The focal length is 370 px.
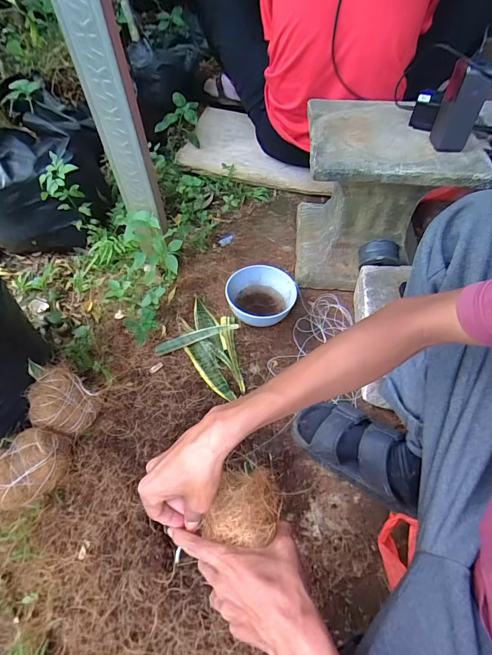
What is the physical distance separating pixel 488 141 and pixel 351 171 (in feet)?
1.067

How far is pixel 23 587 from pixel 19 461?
172 millimetres

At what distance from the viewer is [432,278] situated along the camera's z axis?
1.417ft

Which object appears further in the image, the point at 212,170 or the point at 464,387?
the point at 212,170

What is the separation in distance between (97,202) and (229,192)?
38.0 cm

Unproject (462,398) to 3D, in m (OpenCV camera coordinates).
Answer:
(0.238, 0.079, 0.405)

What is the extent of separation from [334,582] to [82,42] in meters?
0.881

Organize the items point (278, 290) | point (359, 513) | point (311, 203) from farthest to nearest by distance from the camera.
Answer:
point (311, 203) → point (278, 290) → point (359, 513)

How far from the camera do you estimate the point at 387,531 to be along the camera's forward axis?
560 millimetres

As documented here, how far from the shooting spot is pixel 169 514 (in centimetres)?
37.2

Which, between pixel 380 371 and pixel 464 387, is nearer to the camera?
pixel 380 371

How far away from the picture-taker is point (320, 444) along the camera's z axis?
60.4 cm

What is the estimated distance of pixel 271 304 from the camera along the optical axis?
2.704 ft

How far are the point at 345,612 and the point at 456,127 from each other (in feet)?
2.594

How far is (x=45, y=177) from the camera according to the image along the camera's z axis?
2.561ft

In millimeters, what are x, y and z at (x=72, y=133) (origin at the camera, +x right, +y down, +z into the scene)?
(-418, -468, 888)

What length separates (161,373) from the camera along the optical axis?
0.731m

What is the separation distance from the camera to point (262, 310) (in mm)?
812

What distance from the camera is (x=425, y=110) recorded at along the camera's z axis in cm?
70.3

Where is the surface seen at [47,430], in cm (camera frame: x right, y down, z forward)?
(-31.9, 16.6, 59.4)

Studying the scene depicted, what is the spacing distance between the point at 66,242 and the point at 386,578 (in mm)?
943

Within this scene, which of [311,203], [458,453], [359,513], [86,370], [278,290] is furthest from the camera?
[311,203]

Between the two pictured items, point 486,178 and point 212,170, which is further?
point 212,170
